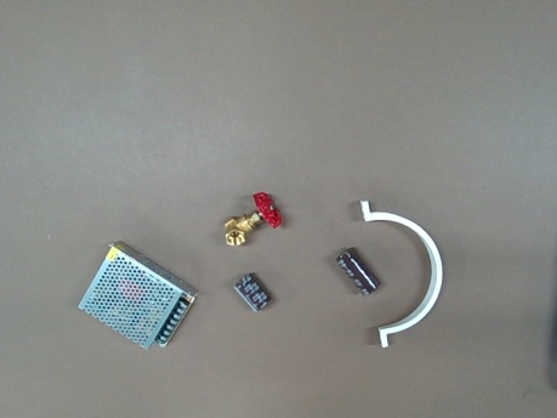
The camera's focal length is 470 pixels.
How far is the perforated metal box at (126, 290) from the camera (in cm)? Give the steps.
Physical size ≈ 12.6 cm
Opposite edges: (97, 272), (179, 323)
Size in the image = √((179 − 97)² + (323 − 272)²) = 97 px
Depth = focal length × physical size / size in the image = 470 × 12.6 / 97 = 61.1 cm
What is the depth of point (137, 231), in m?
0.644
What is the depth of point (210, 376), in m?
0.679
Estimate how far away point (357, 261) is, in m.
0.618
